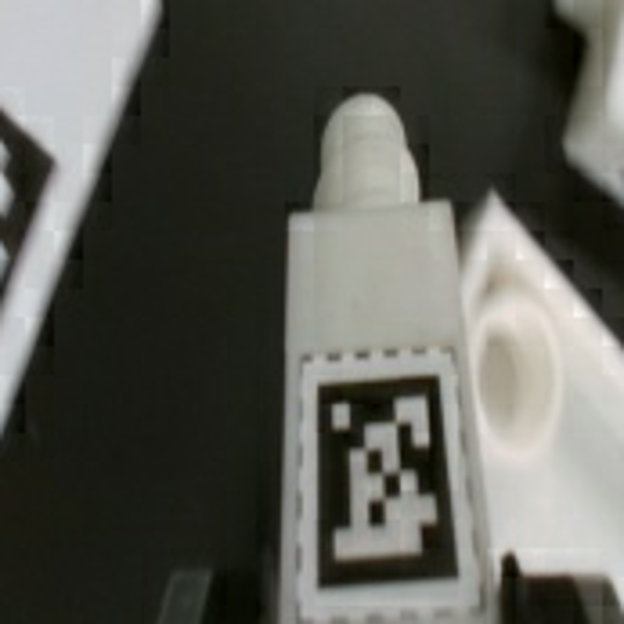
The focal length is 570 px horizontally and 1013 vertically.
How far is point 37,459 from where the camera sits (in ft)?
0.661

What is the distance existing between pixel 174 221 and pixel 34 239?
4.8 centimetres

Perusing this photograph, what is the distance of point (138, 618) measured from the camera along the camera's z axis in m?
0.198

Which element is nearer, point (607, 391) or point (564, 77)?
point (607, 391)

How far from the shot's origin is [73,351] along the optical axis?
0.205 meters

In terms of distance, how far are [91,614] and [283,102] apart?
121mm

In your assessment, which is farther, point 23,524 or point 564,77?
point 564,77

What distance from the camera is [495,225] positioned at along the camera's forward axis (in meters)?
0.199

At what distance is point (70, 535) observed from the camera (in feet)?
0.655

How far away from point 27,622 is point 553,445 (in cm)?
18.8

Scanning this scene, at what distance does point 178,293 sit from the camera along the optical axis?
0.684 ft

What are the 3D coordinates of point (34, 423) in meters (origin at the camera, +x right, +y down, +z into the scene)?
(-0.095, 0.022, 0.203)

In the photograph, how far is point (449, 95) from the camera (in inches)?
8.74

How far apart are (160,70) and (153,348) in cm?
5.9

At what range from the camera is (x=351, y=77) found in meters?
0.220

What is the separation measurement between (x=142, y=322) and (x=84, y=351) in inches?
0.79

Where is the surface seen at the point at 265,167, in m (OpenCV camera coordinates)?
(-0.017, -0.030, 0.214)

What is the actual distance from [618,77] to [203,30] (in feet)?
0.498

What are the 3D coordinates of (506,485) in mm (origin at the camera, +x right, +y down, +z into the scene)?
(72, 36, 207)

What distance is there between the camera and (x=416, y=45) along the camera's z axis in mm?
223
